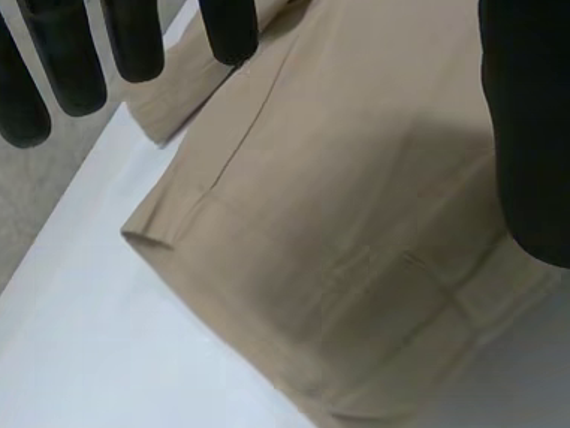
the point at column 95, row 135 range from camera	0.656m
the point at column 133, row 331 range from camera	0.314m
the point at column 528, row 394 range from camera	0.144m
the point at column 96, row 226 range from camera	0.474m
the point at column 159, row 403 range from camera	0.255m
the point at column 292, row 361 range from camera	0.198m
